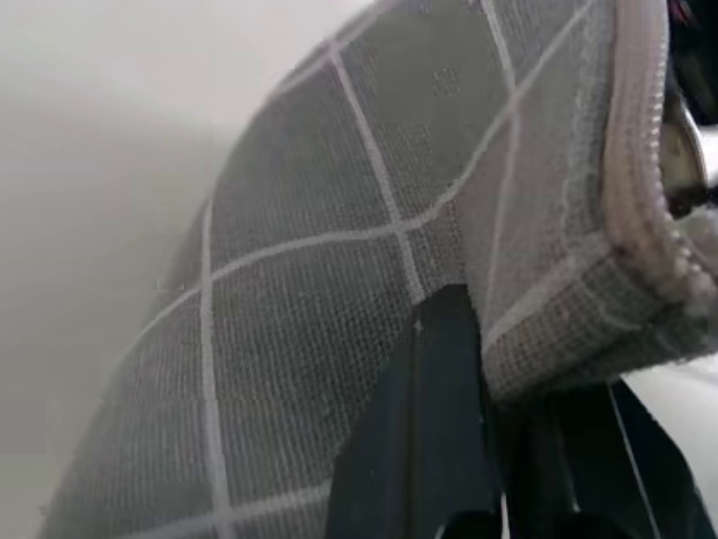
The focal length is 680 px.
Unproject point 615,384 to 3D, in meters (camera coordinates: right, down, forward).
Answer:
(0.026, 0.012, 0.066)

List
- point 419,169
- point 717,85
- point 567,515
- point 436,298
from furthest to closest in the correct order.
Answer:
1. point 717,85
2. point 419,169
3. point 436,298
4. point 567,515

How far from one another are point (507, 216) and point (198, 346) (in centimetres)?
5.7

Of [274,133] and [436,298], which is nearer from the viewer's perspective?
[436,298]

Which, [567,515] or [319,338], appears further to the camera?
[319,338]

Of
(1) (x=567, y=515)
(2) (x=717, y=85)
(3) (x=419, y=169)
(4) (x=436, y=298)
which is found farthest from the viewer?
(2) (x=717, y=85)

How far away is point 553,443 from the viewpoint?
0.061 metres

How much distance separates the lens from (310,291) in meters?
0.112

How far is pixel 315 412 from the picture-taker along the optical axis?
0.317 ft

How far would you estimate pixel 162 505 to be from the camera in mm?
93

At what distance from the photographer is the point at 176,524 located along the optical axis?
0.296 feet

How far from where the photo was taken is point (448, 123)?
0.114 meters

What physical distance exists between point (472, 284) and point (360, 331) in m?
0.022

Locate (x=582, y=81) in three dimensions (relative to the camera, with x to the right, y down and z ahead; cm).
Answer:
(2.6, -2.2, 7.5)

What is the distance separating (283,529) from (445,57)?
0.266 ft

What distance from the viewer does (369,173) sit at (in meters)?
0.122

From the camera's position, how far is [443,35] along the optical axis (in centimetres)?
12.0

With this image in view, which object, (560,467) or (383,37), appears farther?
(383,37)

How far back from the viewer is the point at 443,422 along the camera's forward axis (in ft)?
0.204

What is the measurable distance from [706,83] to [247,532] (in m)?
0.180

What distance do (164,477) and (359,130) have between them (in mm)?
68

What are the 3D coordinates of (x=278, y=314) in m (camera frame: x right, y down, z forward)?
(-0.013, 0.007, 0.111)
